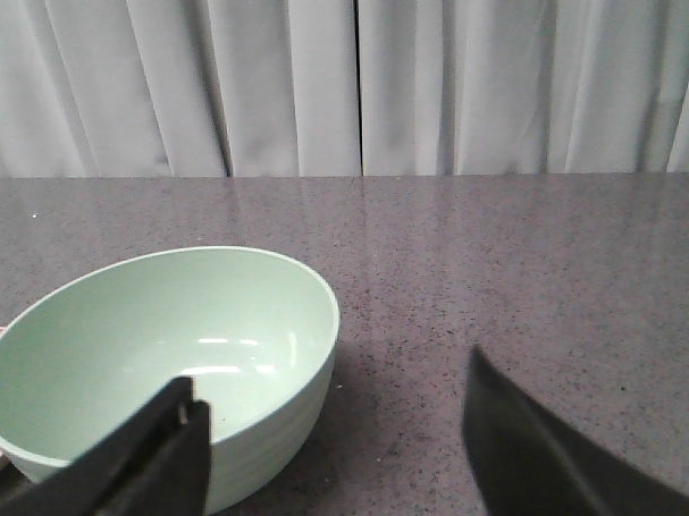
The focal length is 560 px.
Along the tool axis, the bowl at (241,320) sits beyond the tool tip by 270 millimetres.
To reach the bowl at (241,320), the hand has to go left.
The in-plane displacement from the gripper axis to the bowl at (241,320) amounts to 65 millimetres left and 115 millimetres down.
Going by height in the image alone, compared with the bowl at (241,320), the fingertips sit lower.
